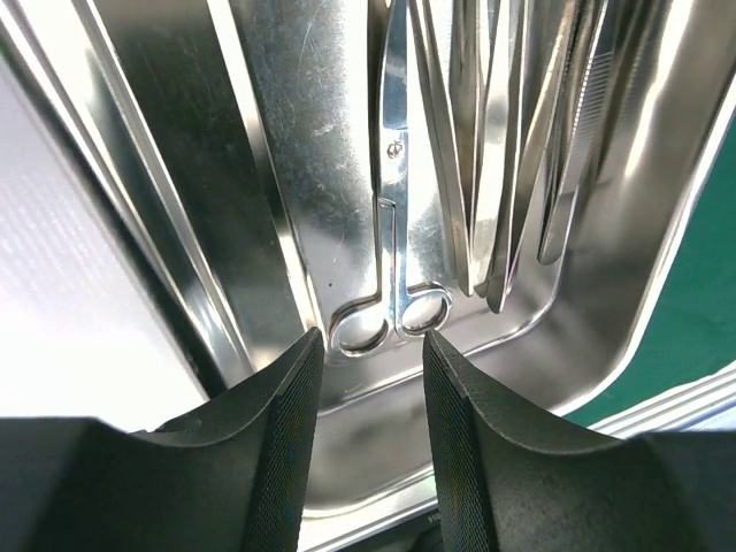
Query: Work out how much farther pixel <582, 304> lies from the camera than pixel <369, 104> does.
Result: 3 inches.
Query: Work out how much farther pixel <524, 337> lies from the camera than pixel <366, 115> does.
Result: 4 inches.
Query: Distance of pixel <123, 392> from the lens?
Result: 6 inches.
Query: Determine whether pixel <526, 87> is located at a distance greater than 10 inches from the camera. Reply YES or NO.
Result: NO.
